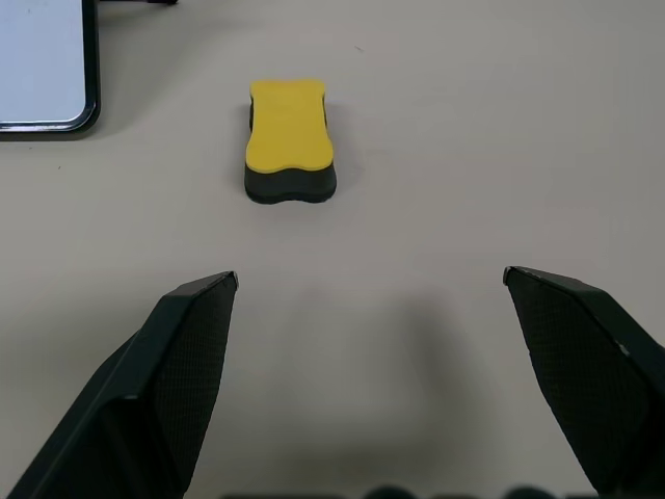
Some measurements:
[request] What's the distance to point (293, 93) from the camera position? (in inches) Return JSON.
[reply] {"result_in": 7.0}
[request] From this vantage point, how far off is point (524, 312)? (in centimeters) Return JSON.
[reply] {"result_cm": 9.5}
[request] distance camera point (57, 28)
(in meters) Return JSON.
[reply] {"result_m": 0.173}
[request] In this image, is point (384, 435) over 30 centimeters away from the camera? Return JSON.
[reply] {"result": false}
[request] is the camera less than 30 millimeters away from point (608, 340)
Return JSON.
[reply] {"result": false}
